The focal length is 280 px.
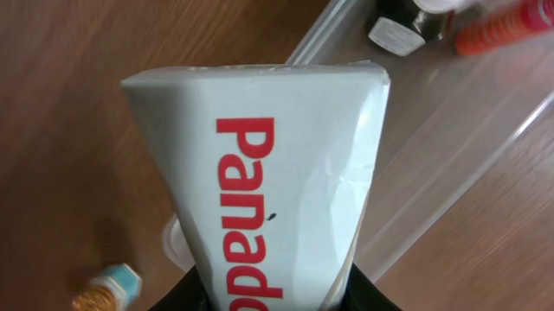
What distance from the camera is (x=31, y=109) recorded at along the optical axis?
313 mm

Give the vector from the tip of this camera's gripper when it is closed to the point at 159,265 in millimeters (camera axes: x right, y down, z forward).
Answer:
(-136, 93, 227)

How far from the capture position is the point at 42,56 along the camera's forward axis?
0.303m

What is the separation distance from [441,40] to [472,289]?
0.819 feet

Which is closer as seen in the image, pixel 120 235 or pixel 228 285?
pixel 228 285

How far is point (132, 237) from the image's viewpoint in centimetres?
32.2

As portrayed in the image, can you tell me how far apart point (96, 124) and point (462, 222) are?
396 millimetres

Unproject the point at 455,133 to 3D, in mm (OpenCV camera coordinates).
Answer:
(166, -21, 261)

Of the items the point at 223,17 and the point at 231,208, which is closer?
the point at 231,208

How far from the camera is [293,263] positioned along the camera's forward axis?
0.063 m

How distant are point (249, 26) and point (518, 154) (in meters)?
0.279

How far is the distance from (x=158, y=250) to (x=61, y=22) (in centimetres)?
26.8

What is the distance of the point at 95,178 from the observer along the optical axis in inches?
12.44

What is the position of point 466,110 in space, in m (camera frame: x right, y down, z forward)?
(0.173, -0.043, 0.257)

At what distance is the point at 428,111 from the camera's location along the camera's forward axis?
260mm

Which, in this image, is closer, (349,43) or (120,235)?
(349,43)

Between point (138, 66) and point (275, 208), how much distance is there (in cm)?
29.1

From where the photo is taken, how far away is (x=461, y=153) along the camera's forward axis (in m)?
0.264

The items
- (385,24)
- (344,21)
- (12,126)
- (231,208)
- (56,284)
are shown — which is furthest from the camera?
(56,284)

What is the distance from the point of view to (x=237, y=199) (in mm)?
61

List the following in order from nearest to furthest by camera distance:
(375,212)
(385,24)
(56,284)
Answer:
(385,24) → (375,212) → (56,284)

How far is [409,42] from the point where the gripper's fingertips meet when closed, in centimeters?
19.3

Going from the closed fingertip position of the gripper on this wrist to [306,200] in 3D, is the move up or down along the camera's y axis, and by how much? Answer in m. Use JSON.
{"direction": "up", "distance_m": 0.024}

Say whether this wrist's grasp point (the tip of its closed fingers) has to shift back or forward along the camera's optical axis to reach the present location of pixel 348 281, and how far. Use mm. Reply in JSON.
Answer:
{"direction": "back", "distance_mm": 30}

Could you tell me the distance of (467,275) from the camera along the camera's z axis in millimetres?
283

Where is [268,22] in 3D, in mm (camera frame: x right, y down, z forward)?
(-9, -126, 264)

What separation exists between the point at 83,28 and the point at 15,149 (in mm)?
165
